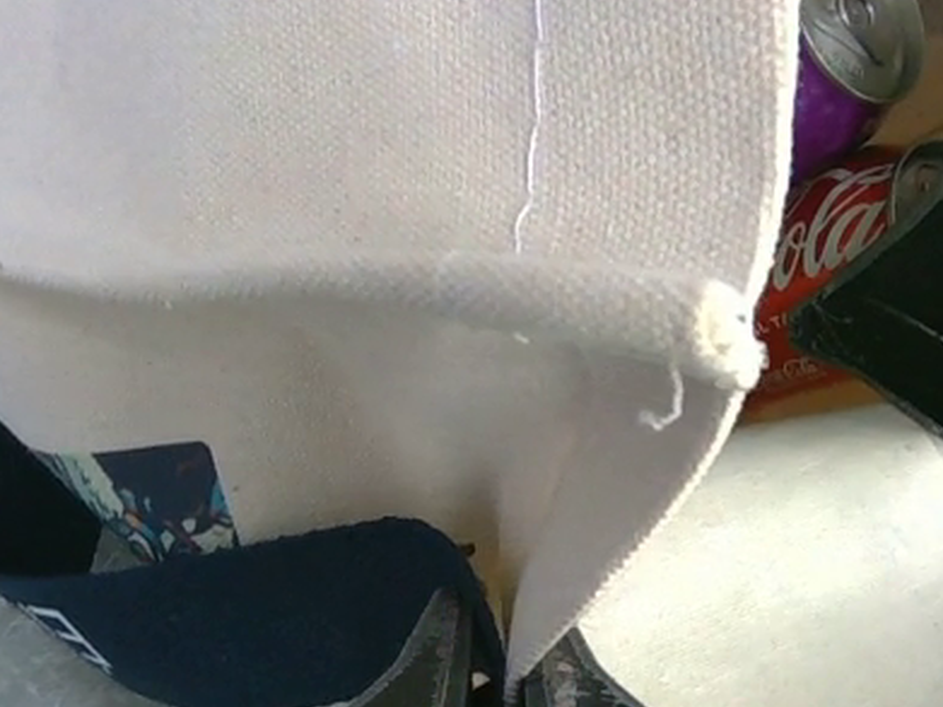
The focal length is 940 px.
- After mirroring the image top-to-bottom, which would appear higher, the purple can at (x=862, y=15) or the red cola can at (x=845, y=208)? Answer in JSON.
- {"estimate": "the red cola can"}
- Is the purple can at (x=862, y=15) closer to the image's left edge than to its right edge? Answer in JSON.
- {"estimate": "no"}
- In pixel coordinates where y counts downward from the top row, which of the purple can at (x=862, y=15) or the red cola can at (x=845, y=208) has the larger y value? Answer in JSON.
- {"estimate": "the red cola can"}
